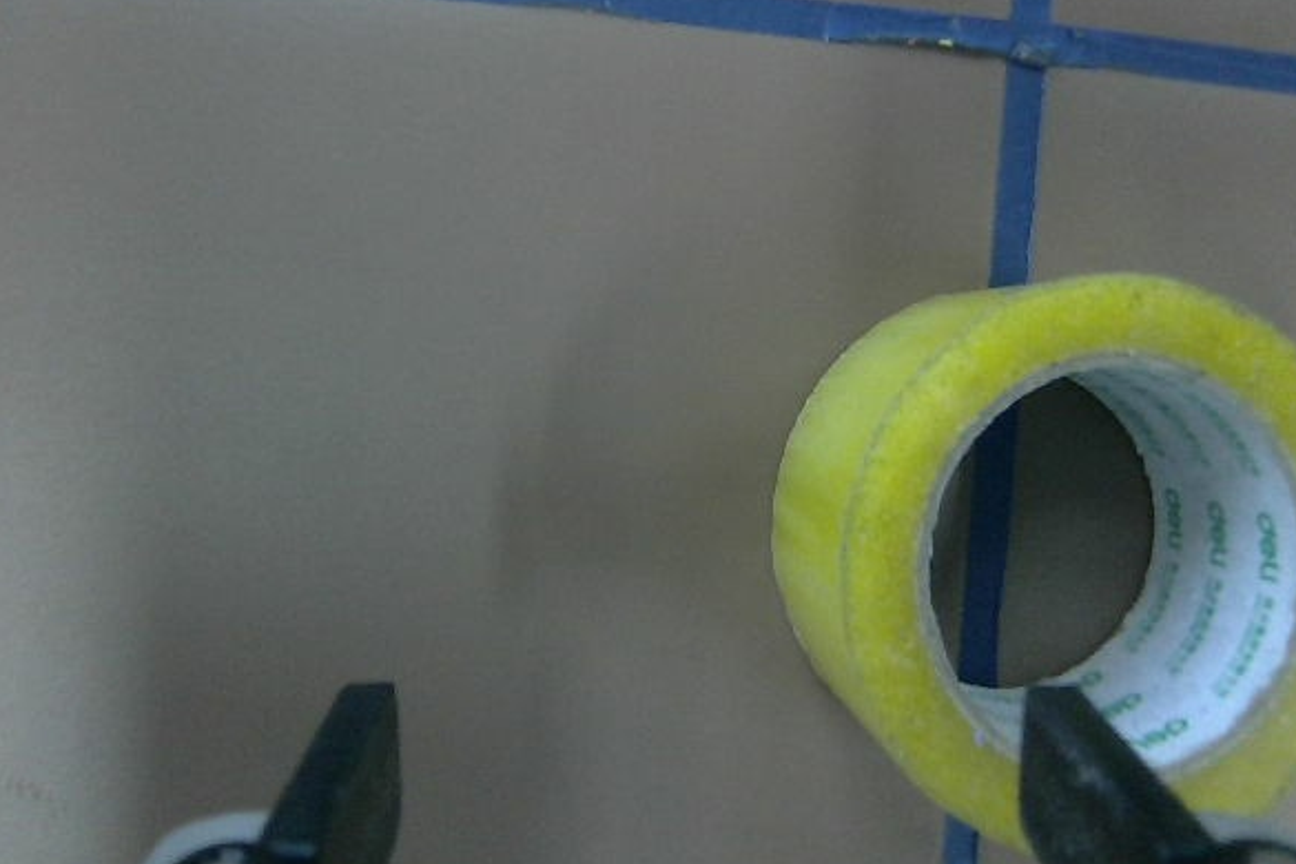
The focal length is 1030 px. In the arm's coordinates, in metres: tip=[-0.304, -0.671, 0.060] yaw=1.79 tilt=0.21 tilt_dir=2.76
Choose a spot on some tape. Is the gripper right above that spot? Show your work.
Tape: pixel (1208, 676)
Where the gripper would land: (641, 615)
Error right in the picture ~ 0.116 m
Error up in the picture ~ -0.012 m
Picture right, in the arm's axes = (cos(yaw), sin(yaw)) = (cos(1.79), sin(1.79)) = (-0.217, 0.976)
Picture up, in the arm's axes = (-sin(yaw), cos(yaw)) = (-0.976, -0.217)
Move = error right * picture right + error up * picture up = 0.116 * (-0.217, 0.976) + (-0.012) * (-0.976, -0.217) = (-0.013, 0.116) m
New position = tip + move = (-0.304, -0.671) + (-0.013, 0.116) = (-0.317, -0.555) m
Distance to move = sqrt((-0.013)**2 + 0.116**2) = 0.117 m
Lined up (within 0.02 m)? 0.117 >= 0.02, so no
